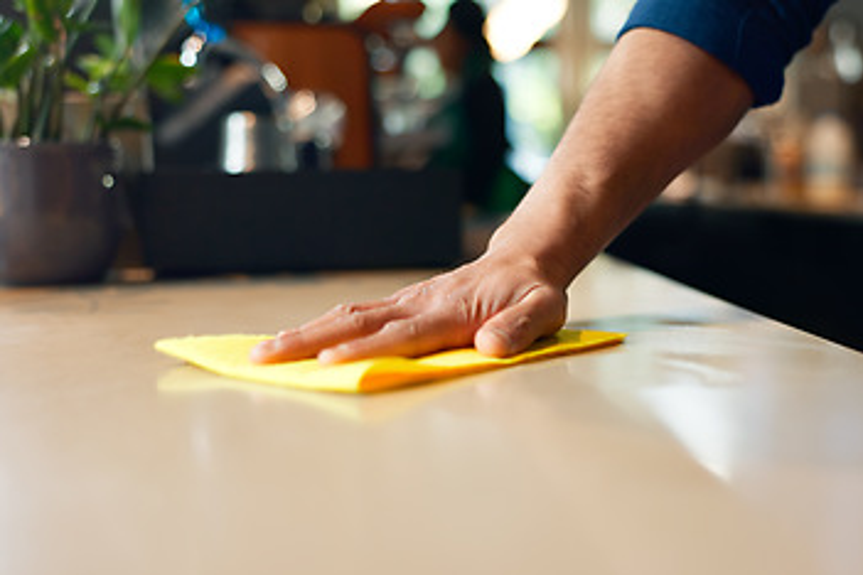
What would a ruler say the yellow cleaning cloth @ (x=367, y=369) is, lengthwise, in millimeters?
about 270 mm

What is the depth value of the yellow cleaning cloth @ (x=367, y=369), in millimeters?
about 907 mm

